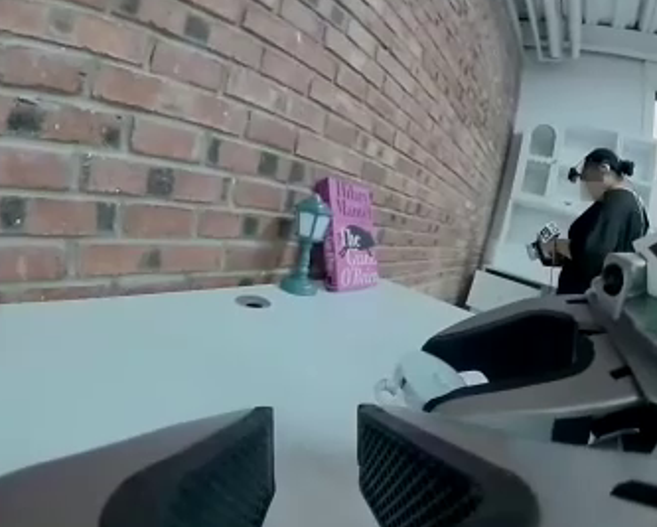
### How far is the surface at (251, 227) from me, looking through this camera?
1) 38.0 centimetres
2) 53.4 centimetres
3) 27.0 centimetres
2

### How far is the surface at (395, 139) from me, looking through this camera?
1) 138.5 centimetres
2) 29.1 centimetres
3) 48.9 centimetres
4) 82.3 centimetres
4

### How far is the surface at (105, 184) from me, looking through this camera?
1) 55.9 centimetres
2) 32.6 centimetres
2

